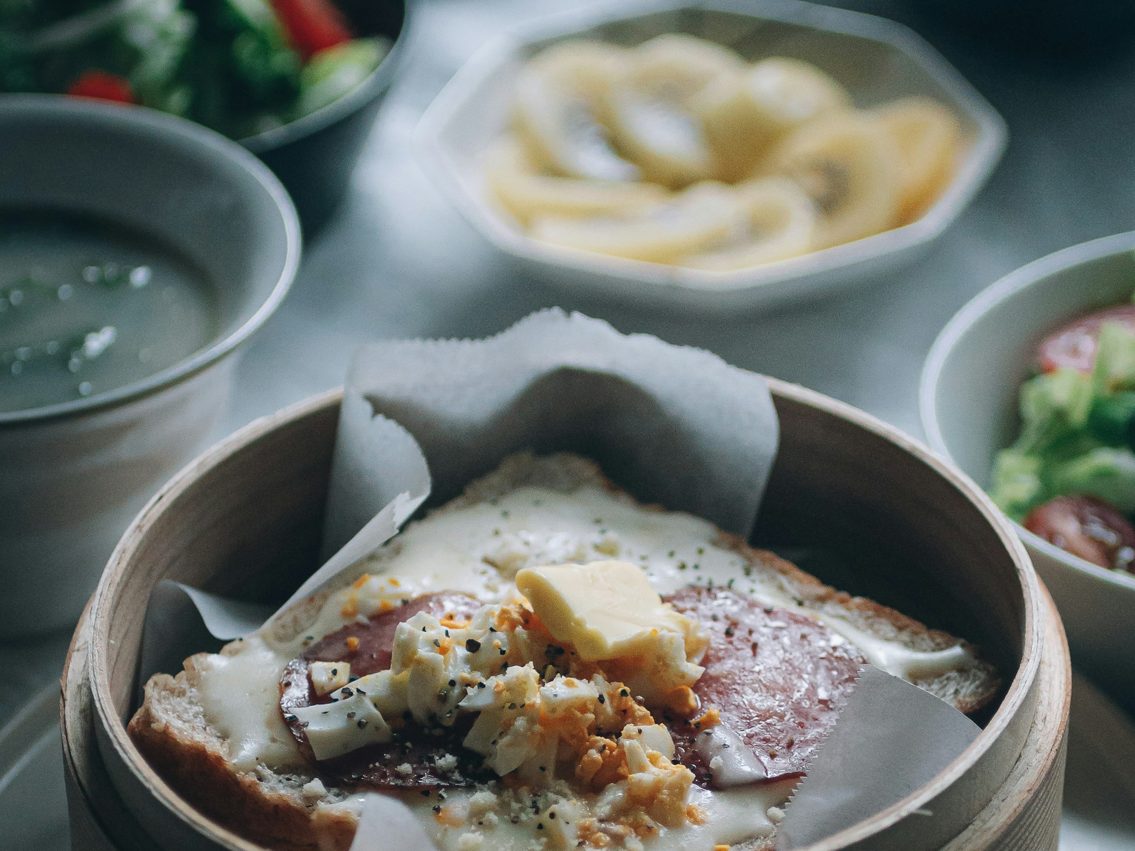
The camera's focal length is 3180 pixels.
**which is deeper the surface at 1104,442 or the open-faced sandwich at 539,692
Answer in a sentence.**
That would be the surface at 1104,442.

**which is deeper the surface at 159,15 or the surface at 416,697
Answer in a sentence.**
That would be the surface at 159,15.

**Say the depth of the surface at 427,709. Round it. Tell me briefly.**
22 in.

